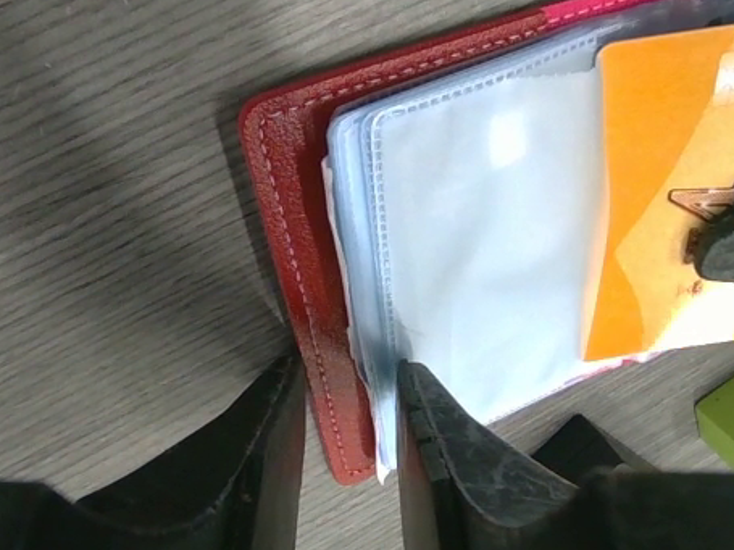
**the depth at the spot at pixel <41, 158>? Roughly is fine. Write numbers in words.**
Eleven centimetres

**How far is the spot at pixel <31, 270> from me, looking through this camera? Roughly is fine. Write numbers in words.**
Twelve centimetres

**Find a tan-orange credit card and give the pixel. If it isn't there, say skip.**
<708, 186>

